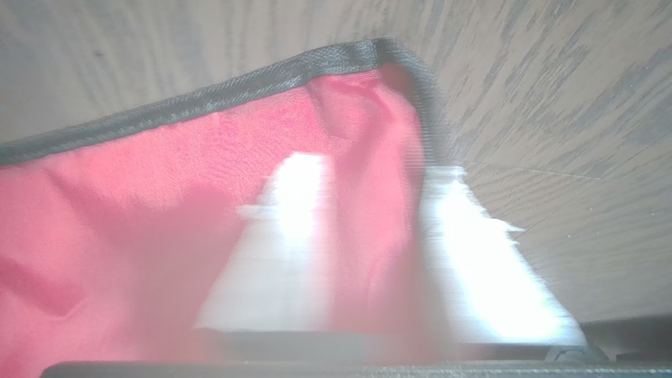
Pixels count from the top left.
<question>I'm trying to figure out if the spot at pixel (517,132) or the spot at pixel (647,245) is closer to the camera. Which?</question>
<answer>Looking at the spot at pixel (517,132) and the spot at pixel (647,245), what sits nearer the lens is the spot at pixel (517,132).</answer>
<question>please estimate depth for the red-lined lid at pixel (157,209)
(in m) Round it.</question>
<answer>The photo places the red-lined lid at pixel (157,209) at a depth of 0.16 meters.</answer>
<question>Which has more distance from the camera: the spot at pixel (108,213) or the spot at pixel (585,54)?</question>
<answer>Of the pair the spot at pixel (585,54) and the spot at pixel (108,213), the one farther out is the spot at pixel (108,213).</answer>
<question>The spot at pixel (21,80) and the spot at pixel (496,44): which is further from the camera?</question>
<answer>Looking at the spot at pixel (21,80) and the spot at pixel (496,44), the one further back is the spot at pixel (21,80).</answer>
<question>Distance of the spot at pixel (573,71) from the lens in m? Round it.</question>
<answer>From the viewpoint of this photo, the spot at pixel (573,71) is 0.13 meters away.</answer>
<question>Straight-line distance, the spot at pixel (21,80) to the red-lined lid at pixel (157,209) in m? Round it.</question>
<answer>The vector from the spot at pixel (21,80) to the red-lined lid at pixel (157,209) has a length of 0.08 meters.</answer>
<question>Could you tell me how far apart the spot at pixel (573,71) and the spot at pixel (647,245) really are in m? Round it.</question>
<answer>The estimated distance from the spot at pixel (647,245) to the spot at pixel (573,71) is 0.19 meters.</answer>
